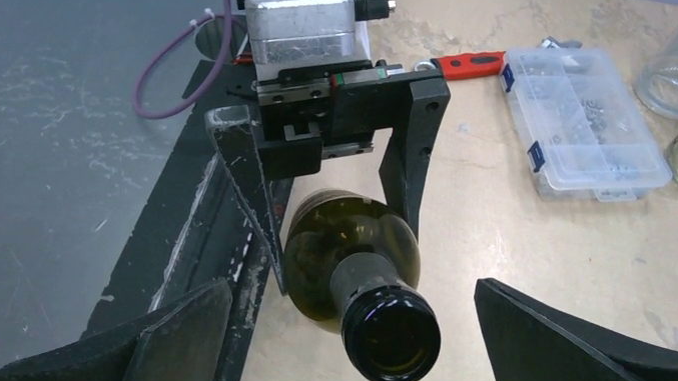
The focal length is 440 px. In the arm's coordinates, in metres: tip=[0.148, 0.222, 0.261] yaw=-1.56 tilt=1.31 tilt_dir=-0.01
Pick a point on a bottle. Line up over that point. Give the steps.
Bottle: pixel (350, 261)
Spot straight below the gripper: (352, 291)
Offset right in the image ~ 0.001 m
Offset up in the image ~ 0.022 m
Image right, in the arm's axes = (cos(yaw), sin(yaw)) = (cos(-1.56), sin(-1.56)) = (0.011, -1.000)
Image up, in the arm's axes = (-sin(yaw), cos(yaw)) = (1.000, 0.011)
Move = offset right * image right + offset up * image up = 0.001 * (0.011, -1.000) + 0.022 * (1.000, 0.011) = (0.022, -0.001) m
New position = tip + move = (0.148, 0.222) + (0.022, -0.001) = (0.170, 0.221) m
Length of the move = sqrt(0.022**2 + (-0.001)**2) = 0.022 m
Lined up before the move (within 0.02 m)? 0.022 >= 0.02, so no
